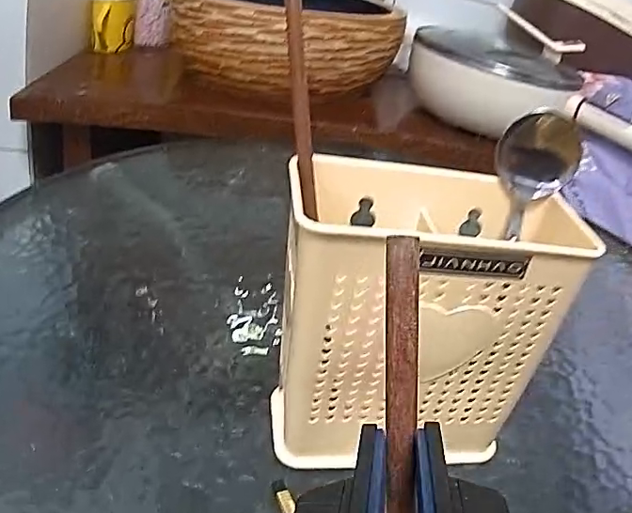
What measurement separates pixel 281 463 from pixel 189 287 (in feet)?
0.57

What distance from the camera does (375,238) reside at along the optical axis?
0.742ft

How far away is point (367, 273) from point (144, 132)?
0.69 meters

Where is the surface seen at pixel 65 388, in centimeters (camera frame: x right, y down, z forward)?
(-15.9, 7.9, 33.1)

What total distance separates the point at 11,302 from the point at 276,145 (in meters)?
0.40

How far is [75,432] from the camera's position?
0.999ft

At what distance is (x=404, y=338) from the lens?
0.11 m

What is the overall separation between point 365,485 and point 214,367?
0.28 metres

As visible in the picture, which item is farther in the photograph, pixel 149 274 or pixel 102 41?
pixel 102 41

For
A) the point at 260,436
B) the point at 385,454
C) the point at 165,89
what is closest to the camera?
the point at 385,454

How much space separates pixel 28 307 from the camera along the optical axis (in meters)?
0.39

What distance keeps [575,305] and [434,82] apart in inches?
17.91

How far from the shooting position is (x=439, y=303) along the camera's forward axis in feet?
0.81

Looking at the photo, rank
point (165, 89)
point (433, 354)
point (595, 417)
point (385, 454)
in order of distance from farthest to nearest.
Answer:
point (165, 89)
point (595, 417)
point (433, 354)
point (385, 454)

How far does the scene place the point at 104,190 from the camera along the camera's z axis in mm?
548

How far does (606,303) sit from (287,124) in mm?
480

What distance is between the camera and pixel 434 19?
1.14m

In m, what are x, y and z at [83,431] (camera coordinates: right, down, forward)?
(-0.138, 0.098, 0.306)

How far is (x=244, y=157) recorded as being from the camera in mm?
654

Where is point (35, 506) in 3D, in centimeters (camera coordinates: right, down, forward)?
(-15.3, 12.6, 25.8)

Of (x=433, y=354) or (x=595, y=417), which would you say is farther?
(x=595, y=417)

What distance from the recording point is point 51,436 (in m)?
0.30

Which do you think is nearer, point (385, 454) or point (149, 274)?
point (385, 454)
